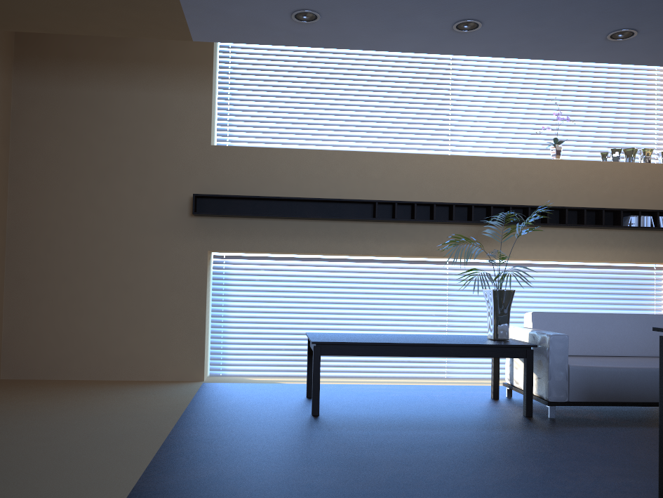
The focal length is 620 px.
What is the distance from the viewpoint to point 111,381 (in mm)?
6415

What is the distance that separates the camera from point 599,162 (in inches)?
281

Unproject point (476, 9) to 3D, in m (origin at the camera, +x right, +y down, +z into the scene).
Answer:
(1.02, -1.68, 4.42)

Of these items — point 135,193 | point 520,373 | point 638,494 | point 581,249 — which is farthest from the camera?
point 581,249

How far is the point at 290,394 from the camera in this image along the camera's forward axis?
19.5 ft

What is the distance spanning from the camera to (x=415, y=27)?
4753 mm

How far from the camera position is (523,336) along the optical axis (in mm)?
5705

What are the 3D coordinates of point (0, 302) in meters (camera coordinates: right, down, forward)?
(-3.42, 0.55, 6.36)

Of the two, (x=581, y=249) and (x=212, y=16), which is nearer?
(x=212, y=16)

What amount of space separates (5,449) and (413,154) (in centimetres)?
486

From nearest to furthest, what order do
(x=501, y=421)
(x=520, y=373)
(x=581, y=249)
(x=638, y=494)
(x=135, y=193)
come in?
(x=638, y=494) < (x=501, y=421) < (x=520, y=373) < (x=135, y=193) < (x=581, y=249)

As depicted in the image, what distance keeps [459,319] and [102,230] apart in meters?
4.12

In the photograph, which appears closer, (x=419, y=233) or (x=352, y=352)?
(x=352, y=352)

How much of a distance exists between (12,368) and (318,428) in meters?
3.69

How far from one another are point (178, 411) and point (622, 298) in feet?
17.6

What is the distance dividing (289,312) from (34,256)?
110 inches

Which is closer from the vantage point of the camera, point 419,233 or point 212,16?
point 212,16

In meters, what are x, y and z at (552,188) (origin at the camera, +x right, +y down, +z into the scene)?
(2.49, -0.68, 7.07)

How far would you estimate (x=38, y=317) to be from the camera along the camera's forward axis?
6.46 m

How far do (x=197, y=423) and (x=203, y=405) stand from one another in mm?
684

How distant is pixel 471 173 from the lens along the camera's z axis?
699cm

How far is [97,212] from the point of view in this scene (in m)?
6.57

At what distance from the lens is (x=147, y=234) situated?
21.7 feet
